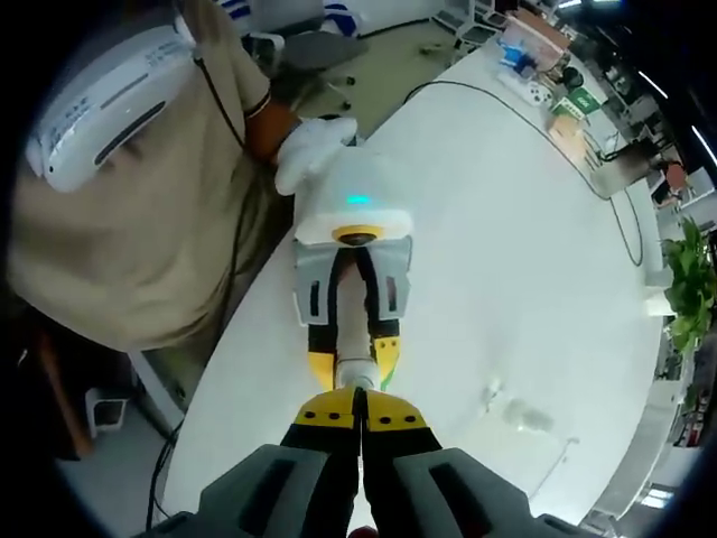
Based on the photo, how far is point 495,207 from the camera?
283 mm

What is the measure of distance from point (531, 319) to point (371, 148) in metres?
0.310

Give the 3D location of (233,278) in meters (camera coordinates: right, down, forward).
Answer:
(-0.168, 0.002, 0.265)

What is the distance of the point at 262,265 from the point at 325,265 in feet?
0.463

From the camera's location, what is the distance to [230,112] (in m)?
0.206

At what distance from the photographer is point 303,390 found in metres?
0.216

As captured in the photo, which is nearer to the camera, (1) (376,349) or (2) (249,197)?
(1) (376,349)

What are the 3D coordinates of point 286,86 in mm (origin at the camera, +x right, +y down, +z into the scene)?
(-514, -1198, 1081)

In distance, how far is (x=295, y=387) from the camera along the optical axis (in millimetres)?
216

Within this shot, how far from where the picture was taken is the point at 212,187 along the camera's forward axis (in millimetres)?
219

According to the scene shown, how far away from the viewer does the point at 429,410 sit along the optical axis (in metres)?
0.227

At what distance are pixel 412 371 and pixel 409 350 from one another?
24mm

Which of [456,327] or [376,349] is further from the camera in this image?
[456,327]

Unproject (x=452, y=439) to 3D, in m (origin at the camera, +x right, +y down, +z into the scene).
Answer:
(0.100, 0.195, 0.222)

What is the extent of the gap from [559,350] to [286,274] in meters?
0.390

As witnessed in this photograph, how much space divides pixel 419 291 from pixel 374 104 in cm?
136.3

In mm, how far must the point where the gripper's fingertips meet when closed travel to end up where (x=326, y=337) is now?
65

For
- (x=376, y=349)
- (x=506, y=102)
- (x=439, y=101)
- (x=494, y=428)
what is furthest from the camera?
(x=506, y=102)

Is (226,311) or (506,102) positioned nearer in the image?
(226,311)

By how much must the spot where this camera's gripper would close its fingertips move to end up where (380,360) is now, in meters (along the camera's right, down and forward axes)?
(-0.001, 0.010, 0.049)

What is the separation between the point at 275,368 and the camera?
0.710 ft

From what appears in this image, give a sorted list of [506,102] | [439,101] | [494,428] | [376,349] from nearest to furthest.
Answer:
[376,349]
[494,428]
[439,101]
[506,102]

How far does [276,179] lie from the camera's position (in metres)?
0.120

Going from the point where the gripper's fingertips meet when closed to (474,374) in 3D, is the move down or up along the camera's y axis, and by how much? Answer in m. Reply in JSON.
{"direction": "down", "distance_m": 0.059}

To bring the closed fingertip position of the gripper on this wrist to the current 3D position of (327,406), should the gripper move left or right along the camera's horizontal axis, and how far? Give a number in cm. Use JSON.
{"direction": "left", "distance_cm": 2.8}

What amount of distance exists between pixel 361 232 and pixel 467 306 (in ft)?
0.595

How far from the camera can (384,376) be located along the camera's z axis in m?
0.177
